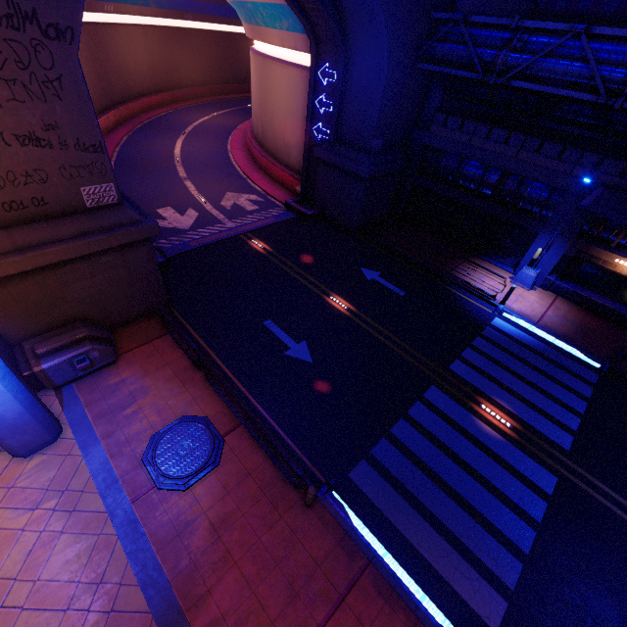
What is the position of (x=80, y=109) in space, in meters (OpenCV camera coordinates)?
(-6.25, -5.49, 8.42)

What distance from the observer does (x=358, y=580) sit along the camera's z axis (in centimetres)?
740

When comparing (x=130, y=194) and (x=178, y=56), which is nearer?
(x=130, y=194)

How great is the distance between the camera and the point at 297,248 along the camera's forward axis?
18.5 m

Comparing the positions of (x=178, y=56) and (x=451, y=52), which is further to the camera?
(x=178, y=56)

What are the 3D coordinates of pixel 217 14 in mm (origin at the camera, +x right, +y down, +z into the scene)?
(-13225, -41439, 43406)

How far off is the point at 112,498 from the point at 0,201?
328 inches

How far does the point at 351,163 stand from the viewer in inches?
712

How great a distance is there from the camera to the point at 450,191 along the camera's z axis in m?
19.1

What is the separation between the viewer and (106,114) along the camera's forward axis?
3003 centimetres

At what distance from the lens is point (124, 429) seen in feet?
30.9

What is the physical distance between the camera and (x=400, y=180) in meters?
20.9

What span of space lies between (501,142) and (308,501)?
742 inches

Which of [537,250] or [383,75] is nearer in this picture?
[383,75]

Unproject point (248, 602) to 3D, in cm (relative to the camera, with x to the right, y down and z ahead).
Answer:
(-144, 638, 691)

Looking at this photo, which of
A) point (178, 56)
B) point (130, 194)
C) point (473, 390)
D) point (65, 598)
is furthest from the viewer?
point (178, 56)

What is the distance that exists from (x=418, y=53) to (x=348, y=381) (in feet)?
55.3

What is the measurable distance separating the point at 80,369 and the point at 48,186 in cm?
556

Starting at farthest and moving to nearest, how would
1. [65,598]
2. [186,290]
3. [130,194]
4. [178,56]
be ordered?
[178,56], [130,194], [186,290], [65,598]

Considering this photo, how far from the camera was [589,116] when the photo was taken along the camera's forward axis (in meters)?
13.8

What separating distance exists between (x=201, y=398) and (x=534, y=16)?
78.6 ft

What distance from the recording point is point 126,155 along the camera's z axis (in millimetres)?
26531

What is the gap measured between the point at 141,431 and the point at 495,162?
66.5 feet
